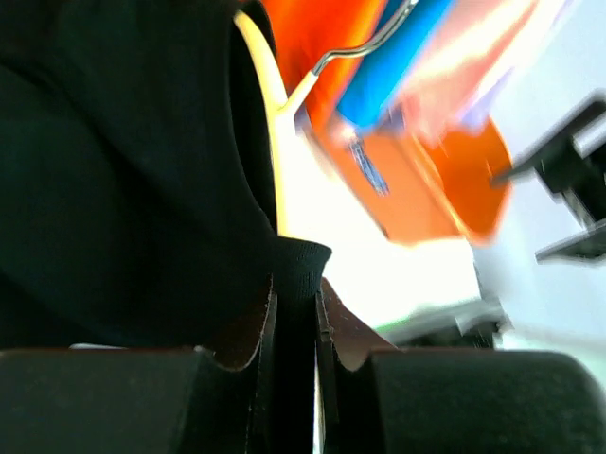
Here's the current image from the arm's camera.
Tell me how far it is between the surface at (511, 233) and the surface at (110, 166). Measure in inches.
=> 35.3
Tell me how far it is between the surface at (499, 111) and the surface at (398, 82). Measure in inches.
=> 28.6
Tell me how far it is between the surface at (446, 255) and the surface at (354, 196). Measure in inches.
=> 11.2
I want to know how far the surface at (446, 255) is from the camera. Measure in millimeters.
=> 805
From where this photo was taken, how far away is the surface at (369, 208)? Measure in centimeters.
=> 67.0
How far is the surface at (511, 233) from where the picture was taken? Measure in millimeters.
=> 861
